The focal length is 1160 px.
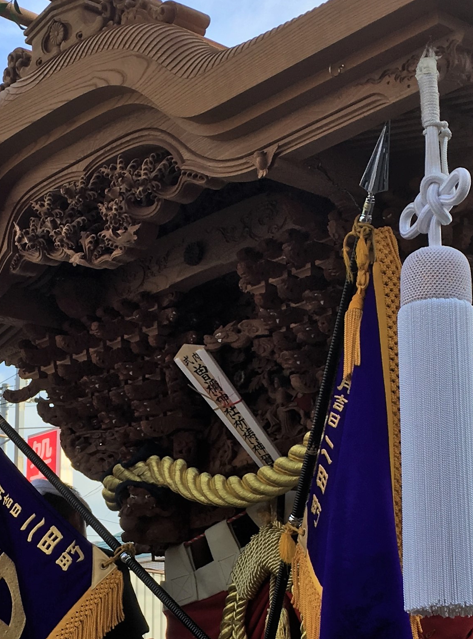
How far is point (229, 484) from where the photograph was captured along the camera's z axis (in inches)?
149

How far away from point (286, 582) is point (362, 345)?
0.82 metres

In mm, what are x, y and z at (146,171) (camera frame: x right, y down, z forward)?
(-268, -434, 3455)

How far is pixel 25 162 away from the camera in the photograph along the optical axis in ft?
12.5

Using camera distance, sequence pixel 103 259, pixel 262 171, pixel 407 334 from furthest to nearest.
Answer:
pixel 103 259, pixel 262 171, pixel 407 334

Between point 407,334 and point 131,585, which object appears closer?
point 407,334

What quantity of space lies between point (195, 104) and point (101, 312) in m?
1.21

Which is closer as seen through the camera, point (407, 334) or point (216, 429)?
point (407, 334)

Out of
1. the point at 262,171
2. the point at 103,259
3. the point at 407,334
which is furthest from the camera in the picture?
the point at 103,259

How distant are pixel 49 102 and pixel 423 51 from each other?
4.55ft

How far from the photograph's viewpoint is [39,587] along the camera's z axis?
3815 mm

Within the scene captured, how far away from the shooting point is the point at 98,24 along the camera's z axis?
3699mm

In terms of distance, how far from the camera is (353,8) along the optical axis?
2.73 m

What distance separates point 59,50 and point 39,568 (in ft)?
5.57

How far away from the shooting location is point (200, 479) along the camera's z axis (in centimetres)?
392

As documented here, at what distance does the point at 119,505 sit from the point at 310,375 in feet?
3.89

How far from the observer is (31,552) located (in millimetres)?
3870

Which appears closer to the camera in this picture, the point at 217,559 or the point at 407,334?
the point at 407,334

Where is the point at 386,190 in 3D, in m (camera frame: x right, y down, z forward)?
(0.40, -0.34, 3.09)

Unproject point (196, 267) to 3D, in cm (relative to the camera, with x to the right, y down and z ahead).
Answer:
(-13, -17, 383)

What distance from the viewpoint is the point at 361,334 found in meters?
2.95

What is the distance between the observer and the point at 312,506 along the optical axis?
10.3 feet

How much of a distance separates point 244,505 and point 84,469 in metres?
0.95
